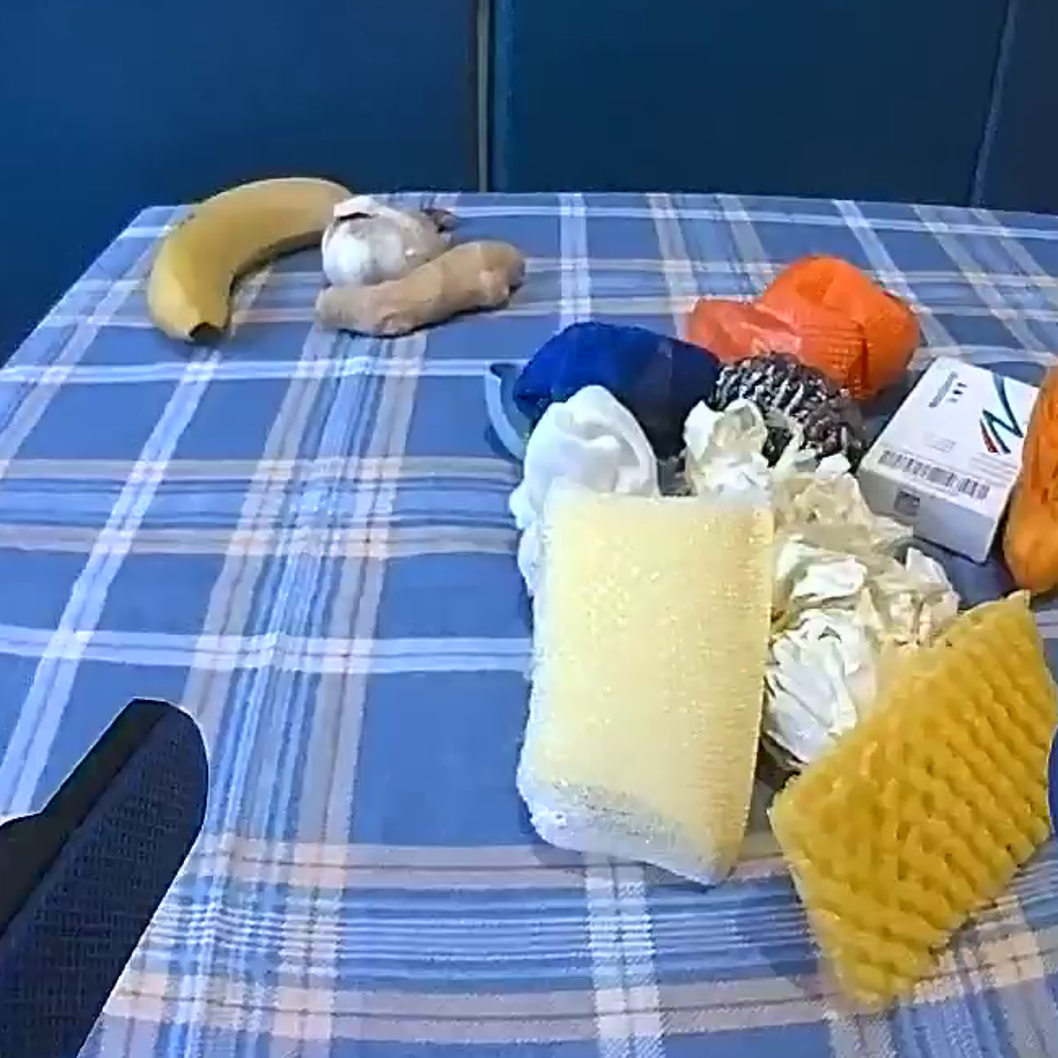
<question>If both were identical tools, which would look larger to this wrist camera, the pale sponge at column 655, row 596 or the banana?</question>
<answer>The pale sponge</answer>
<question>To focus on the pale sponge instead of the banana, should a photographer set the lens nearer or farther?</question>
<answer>Nearer</answer>
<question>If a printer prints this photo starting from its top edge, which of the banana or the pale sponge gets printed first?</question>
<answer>The banana</answer>
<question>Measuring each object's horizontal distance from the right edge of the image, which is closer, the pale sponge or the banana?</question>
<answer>The pale sponge</answer>
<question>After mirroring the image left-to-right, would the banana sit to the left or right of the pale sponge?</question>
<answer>Right</answer>
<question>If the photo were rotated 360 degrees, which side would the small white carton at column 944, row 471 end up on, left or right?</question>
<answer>Right</answer>
